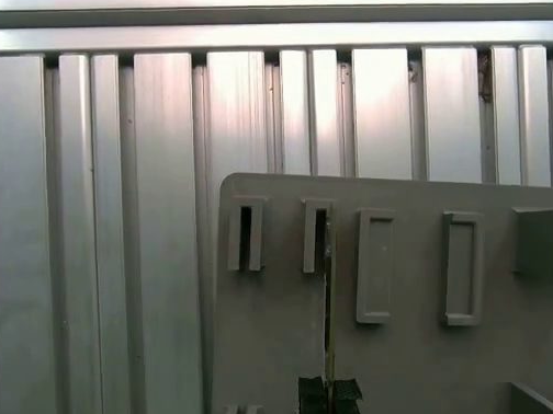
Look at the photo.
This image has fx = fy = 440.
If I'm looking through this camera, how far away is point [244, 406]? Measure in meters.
~0.225 m.
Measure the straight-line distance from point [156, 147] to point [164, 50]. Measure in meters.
~0.053 m.
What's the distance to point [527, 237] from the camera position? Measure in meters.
~0.216 m.
